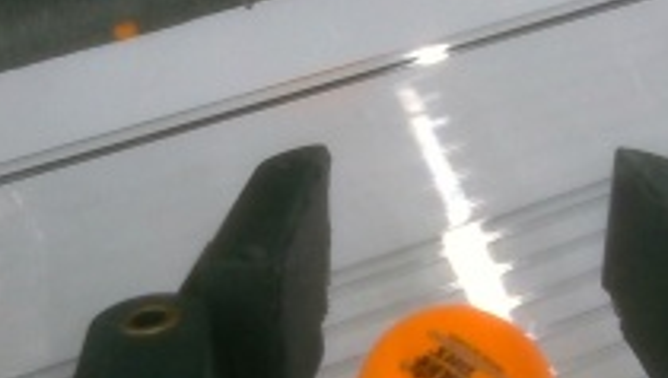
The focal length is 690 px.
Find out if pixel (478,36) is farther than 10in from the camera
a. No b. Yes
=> a. No
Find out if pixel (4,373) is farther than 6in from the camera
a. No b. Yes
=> b. Yes
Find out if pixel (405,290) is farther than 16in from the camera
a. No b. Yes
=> a. No
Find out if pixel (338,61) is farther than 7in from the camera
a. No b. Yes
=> b. Yes
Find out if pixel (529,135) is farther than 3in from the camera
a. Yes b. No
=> a. Yes
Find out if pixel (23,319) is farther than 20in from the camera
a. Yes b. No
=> b. No
